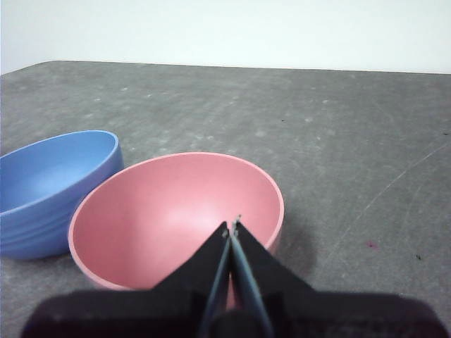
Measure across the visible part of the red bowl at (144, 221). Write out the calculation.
Actual span ≈ 14.5 cm
Edge pixels: (69, 248), (276, 185)
Span in pixels = sqrt((276 - 69)^2 + (248 - 185)^2) = 216 px
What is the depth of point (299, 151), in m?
0.422
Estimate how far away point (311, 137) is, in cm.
45.4
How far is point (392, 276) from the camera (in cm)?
25.5
